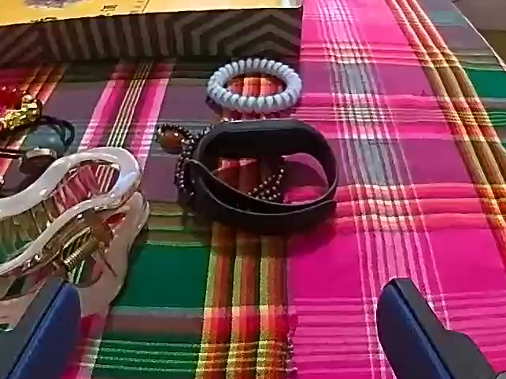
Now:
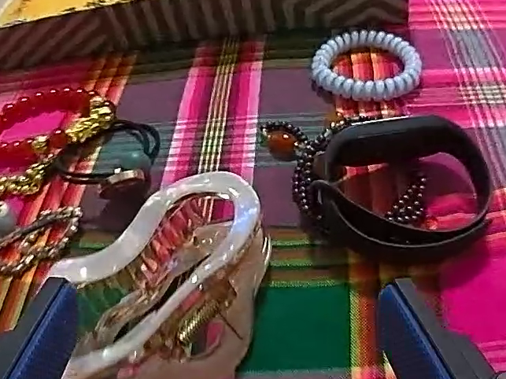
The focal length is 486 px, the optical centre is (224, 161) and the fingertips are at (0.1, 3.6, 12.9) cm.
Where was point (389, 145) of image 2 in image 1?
[252, 138]
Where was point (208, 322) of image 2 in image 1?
[89, 256]
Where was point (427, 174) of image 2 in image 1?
[287, 168]
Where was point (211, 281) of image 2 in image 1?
[93, 218]
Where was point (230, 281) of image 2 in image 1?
[110, 227]
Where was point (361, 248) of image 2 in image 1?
[223, 218]
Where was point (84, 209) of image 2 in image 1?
[6, 179]
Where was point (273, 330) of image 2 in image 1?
[144, 276]
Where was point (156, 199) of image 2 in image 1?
[60, 162]
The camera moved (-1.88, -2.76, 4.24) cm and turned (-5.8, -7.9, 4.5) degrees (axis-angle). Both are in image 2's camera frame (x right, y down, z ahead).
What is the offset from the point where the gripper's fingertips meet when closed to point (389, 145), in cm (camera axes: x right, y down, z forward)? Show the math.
In image 1: (252, 138)
Lens distortion: too large to triangulate
Depth by eye ≈ 17.1 cm
Right of the camera ≈ 6.0 cm
Down from the camera ≈ -0.6 cm
Offset = (right, down, depth) - fingertips = (6.0, -0.6, 17.1) - (0.1, 3.6, 12.9) = (5.9, -4.2, 4.2) cm
Is that point where the fingertips would close? no
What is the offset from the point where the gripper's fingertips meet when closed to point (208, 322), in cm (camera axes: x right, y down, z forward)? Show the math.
In image 1: (89, 256)
Lens distortion: small
Without the rotation = (89, 256) rotated by (5.8, 7.9, -4.5) degrees = (166, 211)
Parallax in y = 211 - 322 = -111 px
Pixels from centre = 211 - 161 = 50 px
Depth = (focal length × move down - pixels from centre × move ahead) / parallax = (486 × (-2.76) - 50 × 4.24) / (-111) = (-1341.36 - 212) / (-111) = -1553.36 / (-111) = 14.0 cm
Right of the camera ≈ -0.5 cm
Down from the camera ≈ 4.8 cm
Offset = (right, down, depth) - fingertips = (-0.5, 4.8, 14.0) - (0.1, 3.6, 12.9) = (-0.6, 1.2, 1.1) cm
Is that point where the fingertips would close? maybe
